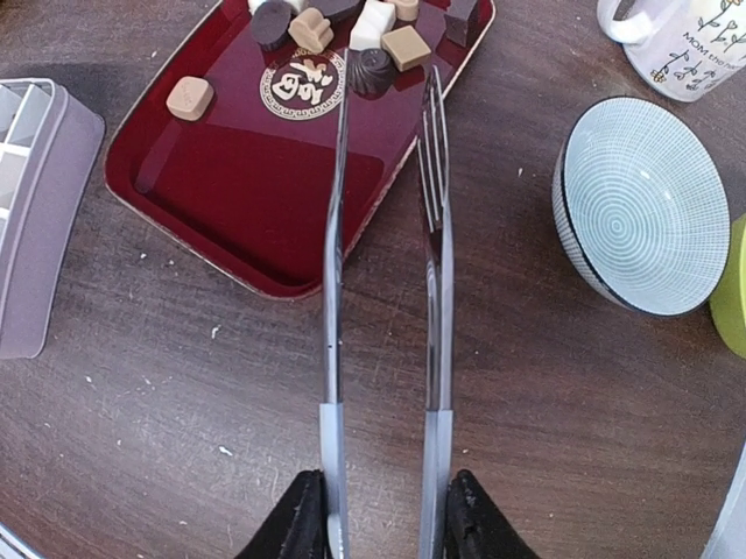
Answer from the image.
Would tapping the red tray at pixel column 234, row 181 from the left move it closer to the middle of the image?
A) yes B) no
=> A
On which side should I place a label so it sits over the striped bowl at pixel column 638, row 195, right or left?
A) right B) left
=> A
